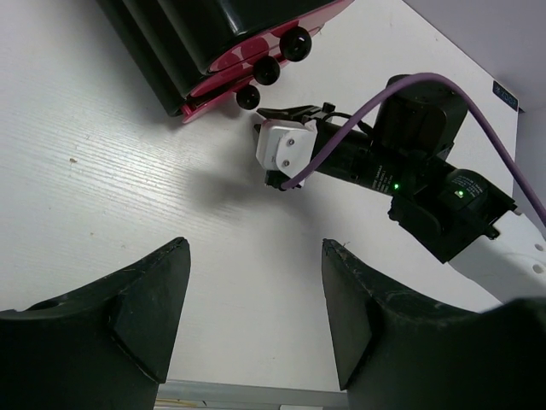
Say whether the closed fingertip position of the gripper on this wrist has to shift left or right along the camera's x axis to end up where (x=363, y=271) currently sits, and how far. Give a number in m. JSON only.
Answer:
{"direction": "right", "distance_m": 0.035}

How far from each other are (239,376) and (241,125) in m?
0.322

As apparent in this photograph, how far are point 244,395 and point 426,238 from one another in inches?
11.81

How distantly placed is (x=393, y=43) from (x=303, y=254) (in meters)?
0.428

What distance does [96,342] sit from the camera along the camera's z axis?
0.070 metres

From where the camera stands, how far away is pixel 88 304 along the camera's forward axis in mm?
75

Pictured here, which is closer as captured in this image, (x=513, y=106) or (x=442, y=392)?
(x=442, y=392)

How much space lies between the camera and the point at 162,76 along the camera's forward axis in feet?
1.140

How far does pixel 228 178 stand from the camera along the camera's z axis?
43.3cm

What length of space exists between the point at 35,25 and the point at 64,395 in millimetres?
411

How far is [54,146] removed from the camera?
34.3cm

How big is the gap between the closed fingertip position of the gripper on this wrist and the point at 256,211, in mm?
299

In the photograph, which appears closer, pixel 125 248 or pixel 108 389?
pixel 108 389

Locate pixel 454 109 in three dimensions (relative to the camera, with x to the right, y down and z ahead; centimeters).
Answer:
(15.4, -8.1, 27.3)

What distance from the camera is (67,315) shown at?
63 mm

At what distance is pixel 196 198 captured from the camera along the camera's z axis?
411 mm

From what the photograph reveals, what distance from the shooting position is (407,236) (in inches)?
23.02

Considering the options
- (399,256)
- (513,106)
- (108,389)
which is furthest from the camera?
(513,106)

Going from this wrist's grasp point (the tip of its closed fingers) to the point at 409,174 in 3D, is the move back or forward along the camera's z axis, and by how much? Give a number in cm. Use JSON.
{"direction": "forward", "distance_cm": 14.9}

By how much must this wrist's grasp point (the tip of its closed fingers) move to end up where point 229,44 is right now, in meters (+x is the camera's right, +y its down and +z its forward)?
(-0.023, -0.142, 0.107)

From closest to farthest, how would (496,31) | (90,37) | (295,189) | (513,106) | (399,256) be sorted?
(90,37) → (295,189) → (399,256) → (496,31) → (513,106)

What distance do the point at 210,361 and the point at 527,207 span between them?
2.665ft

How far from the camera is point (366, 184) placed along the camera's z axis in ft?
1.077

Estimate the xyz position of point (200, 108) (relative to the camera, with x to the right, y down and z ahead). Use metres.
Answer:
(-0.074, -0.112, 0.373)

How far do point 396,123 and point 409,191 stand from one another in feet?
0.204

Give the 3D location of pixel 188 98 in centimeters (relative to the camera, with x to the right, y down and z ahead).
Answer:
(-8.2, -11.6, 35.5)

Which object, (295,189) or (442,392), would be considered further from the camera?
(295,189)
